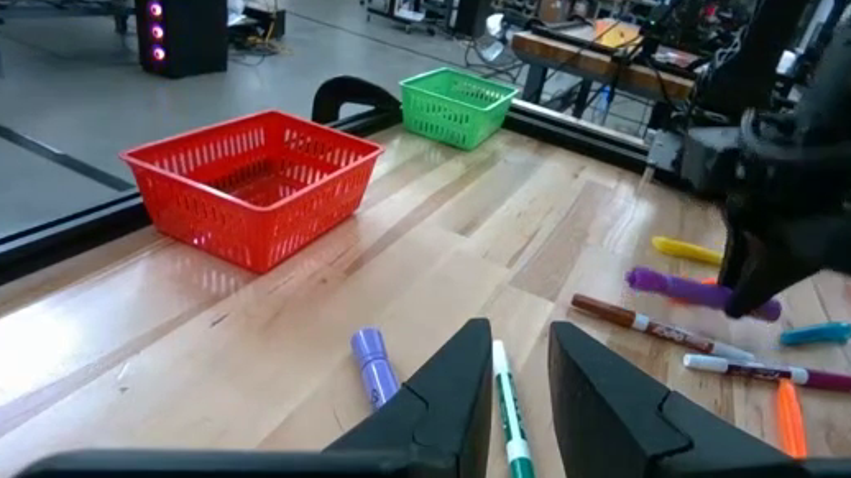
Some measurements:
Looking from the camera, where would a wedge on the green marker @ 523,473 stop it from drifting sideways into the purple marker @ 710,294, right or left?
right
With the gripper at the image centre, which of its sides is less likely to bump the purple marker @ 710,294, left or right?
left
Moving the purple marker @ 710,294 and the green marker @ 523,473 only sideways so that one eclipses the other as seen from the camera, which gets eclipsed, the purple marker @ 710,294 or the green marker @ 523,473?
the purple marker
If you swept your gaze across the photo from one side edge to the other, which edge, right or left, should you start from to reach the red basket @ 253,183 as late as possible?
right
After rotating the image 180 degrees, would the purple marker @ 710,294 be shown higher than the green marker @ 523,473?
no
